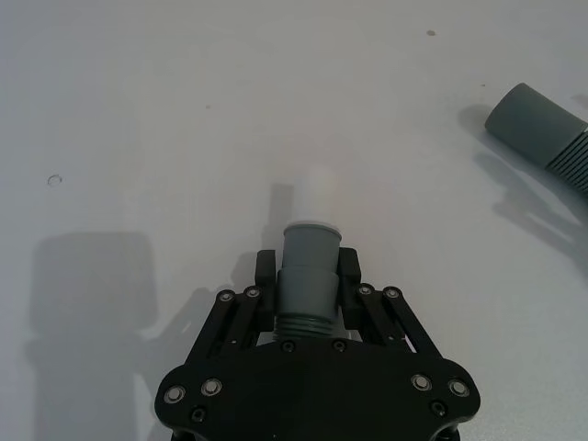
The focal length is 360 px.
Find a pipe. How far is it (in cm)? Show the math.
Location: (308, 277)
Edge pixels: (278, 279), (338, 282)
Span in pixels = √((338 - 278)² + (282 - 279)²) = 60 px
Actual span ≈ 2.6 cm
Distance = focal length · actual span / span in pixels = 360 · 2.6 / 60 = 15.6 cm
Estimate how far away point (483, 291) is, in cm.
17.5
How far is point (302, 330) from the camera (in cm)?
14.9
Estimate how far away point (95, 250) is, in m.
0.177
